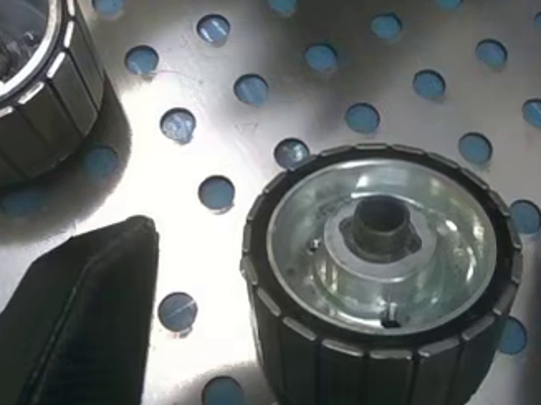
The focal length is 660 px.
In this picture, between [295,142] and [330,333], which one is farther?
[295,142]

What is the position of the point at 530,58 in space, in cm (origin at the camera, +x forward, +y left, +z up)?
(12.6, -5.1, 2.8)

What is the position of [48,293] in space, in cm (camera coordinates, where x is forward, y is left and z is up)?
(7.7, 2.6, -1.1)

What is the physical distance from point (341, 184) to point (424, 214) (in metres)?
0.012

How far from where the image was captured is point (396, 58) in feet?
0.412

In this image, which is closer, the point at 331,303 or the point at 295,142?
the point at 331,303

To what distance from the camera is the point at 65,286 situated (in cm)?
7.8

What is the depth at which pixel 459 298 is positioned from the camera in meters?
0.082

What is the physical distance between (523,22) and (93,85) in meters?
0.084

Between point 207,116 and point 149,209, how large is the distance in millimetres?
20

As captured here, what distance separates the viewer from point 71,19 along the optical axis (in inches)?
3.87

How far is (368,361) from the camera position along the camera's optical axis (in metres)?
0.077

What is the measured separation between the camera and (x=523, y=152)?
0.390 ft

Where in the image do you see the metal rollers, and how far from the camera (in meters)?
[379, 266], 0.086 meters

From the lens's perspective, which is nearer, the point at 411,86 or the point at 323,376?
the point at 323,376

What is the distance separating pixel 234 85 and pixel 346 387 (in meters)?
0.063

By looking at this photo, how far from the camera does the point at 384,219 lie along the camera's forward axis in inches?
3.53

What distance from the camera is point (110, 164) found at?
0.387ft
